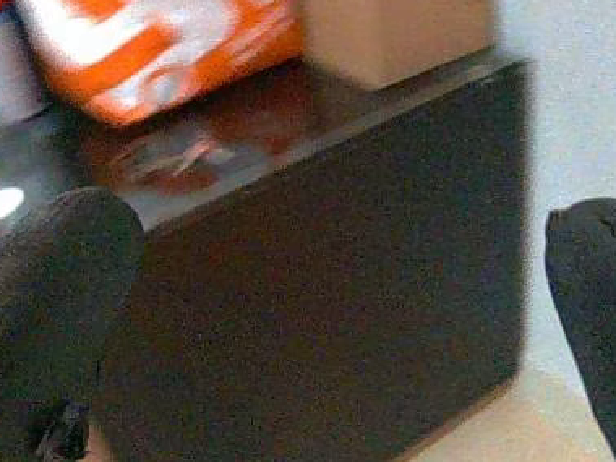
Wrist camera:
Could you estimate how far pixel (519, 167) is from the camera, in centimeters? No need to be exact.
80

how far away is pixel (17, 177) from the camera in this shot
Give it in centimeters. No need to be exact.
68

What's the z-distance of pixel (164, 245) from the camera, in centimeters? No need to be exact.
57

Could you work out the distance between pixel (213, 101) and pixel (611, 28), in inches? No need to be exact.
17

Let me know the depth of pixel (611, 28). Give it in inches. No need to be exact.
25

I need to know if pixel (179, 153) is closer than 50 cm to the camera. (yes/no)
no

